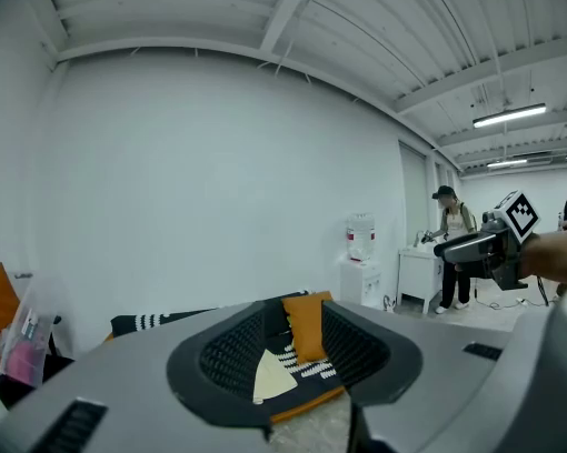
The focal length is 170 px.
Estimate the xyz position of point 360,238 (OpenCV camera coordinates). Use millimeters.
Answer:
(737, 117, 1515)

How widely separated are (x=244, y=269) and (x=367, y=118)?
2.411 m

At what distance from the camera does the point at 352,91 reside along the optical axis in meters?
1.577

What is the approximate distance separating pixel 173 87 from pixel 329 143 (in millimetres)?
1544

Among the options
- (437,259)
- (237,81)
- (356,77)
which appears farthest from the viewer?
(437,259)

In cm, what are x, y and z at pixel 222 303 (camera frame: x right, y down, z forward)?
(-46.1, 59.0, 119.2)

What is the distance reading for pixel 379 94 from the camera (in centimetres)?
174.1

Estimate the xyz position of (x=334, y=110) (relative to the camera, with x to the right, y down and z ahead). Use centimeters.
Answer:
(57.8, -134.3, 164.2)

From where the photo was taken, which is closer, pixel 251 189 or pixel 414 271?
pixel 251 189

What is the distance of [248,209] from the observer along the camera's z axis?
1275 mm

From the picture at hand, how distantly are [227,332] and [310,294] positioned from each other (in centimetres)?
138.2

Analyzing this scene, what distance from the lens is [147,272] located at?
0.979 metres

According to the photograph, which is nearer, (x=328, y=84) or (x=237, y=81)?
(x=237, y=81)

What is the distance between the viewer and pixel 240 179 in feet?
4.091

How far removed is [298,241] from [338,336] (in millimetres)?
1365

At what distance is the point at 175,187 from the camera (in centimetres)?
105.7

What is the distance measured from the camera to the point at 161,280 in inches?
40.12

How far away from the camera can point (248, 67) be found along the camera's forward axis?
122.1 cm

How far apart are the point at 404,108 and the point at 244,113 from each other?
91.07 inches

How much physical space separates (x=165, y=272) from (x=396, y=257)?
265.8cm

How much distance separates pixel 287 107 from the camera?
1.397 meters

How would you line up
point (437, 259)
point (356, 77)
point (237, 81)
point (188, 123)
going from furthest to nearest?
1. point (437, 259)
2. point (356, 77)
3. point (237, 81)
4. point (188, 123)

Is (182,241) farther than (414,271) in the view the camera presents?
No
